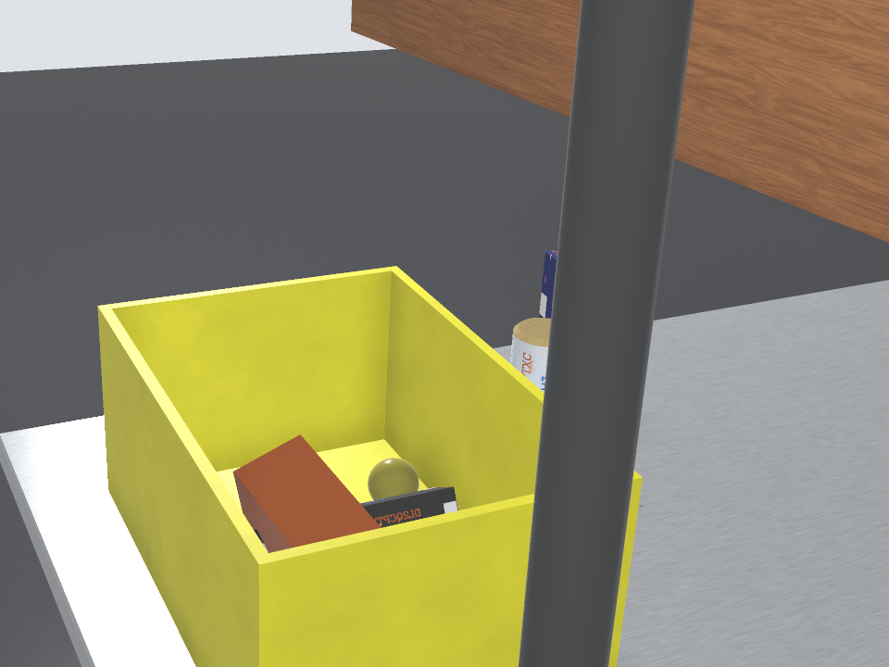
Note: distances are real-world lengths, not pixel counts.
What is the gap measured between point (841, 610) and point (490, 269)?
8.867ft

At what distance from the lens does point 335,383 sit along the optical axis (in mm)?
1176

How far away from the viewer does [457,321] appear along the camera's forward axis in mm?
1066

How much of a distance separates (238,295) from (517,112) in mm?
4189

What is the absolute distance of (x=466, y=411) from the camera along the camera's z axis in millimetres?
1063

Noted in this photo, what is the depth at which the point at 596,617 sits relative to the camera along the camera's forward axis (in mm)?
602

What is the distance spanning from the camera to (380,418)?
1.214 metres

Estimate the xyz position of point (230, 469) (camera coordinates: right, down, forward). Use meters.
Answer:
(-0.187, 0.118, 1.163)

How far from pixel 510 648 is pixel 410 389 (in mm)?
333

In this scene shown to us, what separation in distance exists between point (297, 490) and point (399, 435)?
0.999 ft

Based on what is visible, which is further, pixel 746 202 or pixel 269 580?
pixel 746 202

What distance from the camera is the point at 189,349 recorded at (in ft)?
3.601

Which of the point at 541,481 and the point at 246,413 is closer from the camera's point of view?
the point at 541,481

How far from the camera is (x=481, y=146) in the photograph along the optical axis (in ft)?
15.557

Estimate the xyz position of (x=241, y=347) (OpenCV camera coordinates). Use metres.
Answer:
(-0.170, 0.012, 1.119)

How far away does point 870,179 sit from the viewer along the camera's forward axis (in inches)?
160.75

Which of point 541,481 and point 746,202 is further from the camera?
point 746,202

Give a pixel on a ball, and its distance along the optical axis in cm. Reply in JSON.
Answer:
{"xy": [392, 479], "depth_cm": 109.5}
